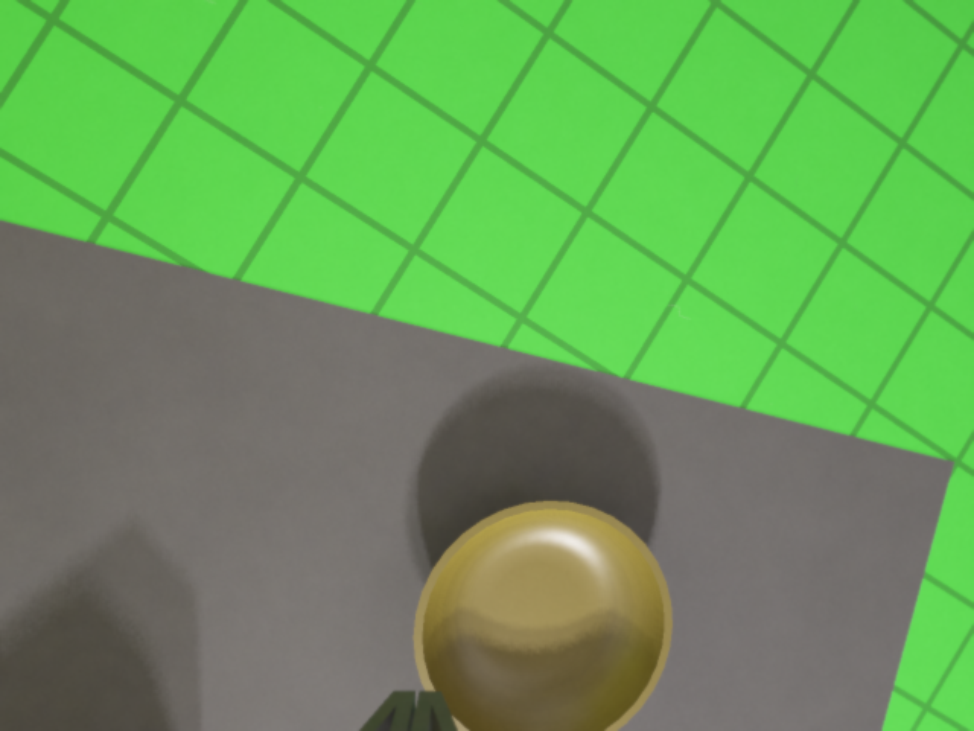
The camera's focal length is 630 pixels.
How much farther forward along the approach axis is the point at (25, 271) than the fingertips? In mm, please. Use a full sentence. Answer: In the pointing direction, the distance still to close between the jaws and the point at (25, 271) is 110 mm.
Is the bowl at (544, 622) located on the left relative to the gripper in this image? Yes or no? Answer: No
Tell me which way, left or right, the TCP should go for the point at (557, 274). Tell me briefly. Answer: The point at (557, 274) lies to the gripper's right.
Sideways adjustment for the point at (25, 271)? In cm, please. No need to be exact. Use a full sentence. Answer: The left/right gap between the gripper fingers and the point at (25, 271) measures 14 cm left.
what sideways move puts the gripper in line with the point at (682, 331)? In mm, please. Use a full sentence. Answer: Centering the tool tip on the point at (682, 331) calls for a sideways translation of 91 mm right.
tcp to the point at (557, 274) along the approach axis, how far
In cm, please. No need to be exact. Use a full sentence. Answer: The forward distance from the fingertips along the gripper's axis to the point at (557, 274) is 13 cm.
